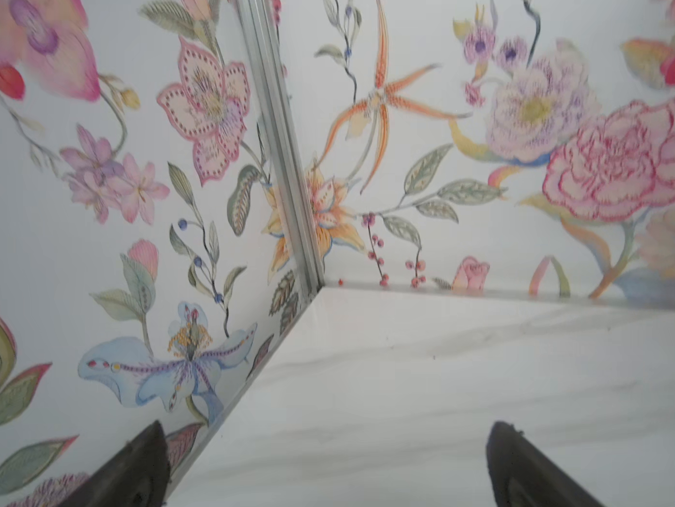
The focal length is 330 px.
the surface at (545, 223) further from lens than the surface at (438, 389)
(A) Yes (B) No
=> (A)
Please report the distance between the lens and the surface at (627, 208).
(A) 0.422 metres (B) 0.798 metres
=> (A)
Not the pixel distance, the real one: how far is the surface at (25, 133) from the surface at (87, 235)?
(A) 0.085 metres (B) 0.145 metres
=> (A)
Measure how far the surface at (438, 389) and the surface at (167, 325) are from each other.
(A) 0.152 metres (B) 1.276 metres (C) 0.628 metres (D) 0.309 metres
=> (D)
